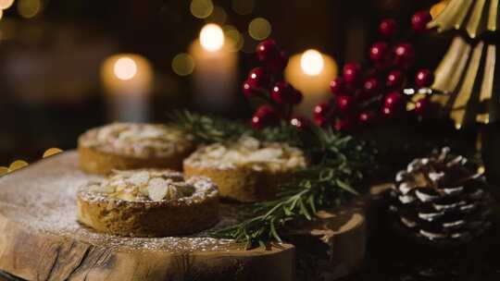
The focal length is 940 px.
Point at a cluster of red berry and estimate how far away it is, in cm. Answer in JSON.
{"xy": [378, 83], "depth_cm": 53.6}
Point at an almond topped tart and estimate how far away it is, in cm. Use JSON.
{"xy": [149, 204], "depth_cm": 46.1}
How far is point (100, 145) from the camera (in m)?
0.576
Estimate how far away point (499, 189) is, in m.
0.521
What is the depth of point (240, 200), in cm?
52.4
